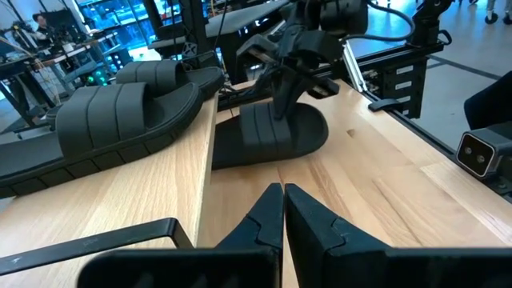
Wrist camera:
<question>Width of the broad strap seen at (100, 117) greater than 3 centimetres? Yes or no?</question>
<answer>yes</answer>
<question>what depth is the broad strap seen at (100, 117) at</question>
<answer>9.2 inches from the camera.</answer>
